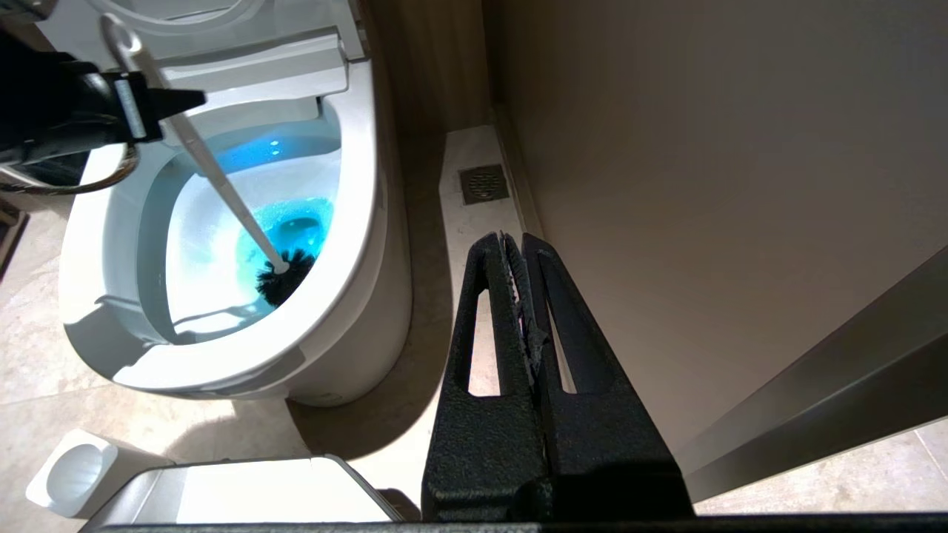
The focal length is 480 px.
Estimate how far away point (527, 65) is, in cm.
73.3
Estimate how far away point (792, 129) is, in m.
0.162
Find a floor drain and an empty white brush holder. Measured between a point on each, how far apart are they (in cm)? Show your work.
Floor drain: at (484, 183), depth ≈ 108.7 cm
Empty white brush holder: at (75, 470), depth ≈ 69.6 cm
Offset across the image ≈ 78.2 cm
Depth offset = 108.7 − 69.6 = 39.1 cm
Straight-line distance = √(offset across the image² + depth offset²) = √(78.2² + 39.1²) = 87.4 cm
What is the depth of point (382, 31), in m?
0.945
